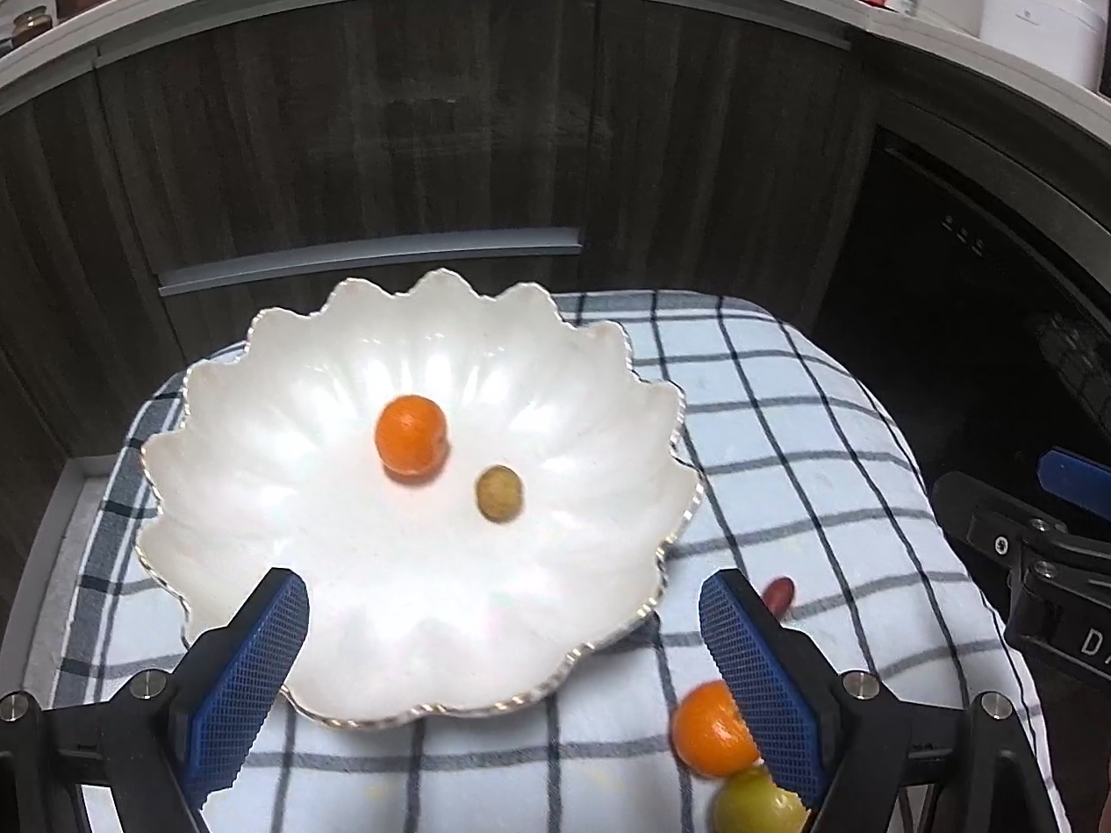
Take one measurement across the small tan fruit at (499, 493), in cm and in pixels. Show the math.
Real size ~ 3.0 cm
Endpoints: (499, 465), (499, 522)
Apparent size = 522 - 465 = 57 px
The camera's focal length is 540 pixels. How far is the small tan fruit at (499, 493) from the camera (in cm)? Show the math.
Distance from the camera = focal length * real size / apparent size = 540 * 3.0 / 57 = 28.4 cm
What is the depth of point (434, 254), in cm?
65.2
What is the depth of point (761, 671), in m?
0.078
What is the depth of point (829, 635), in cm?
23.8
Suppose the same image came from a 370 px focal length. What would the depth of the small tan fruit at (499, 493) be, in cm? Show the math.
Distance from the camera = focal length * real size / apparent size = 370 * 3.0 / 57 = 19.5 cm
